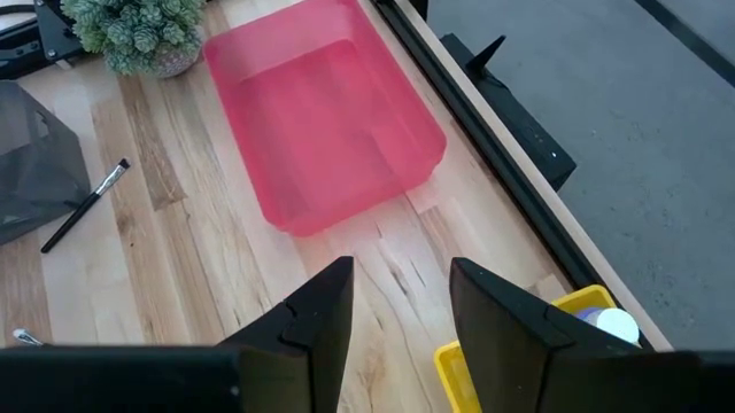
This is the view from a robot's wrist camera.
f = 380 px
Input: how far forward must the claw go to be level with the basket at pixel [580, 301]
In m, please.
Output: About 0.164 metres
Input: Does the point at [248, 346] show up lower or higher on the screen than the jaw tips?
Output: Lower
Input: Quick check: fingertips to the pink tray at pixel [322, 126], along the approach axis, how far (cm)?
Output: About 36.2 centimetres
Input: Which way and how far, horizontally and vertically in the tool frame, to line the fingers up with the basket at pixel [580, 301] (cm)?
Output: Right 16.4 centimetres; down 12.3 centimetres
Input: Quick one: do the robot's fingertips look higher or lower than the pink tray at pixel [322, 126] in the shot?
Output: Lower
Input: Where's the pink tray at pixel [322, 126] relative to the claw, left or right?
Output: Left
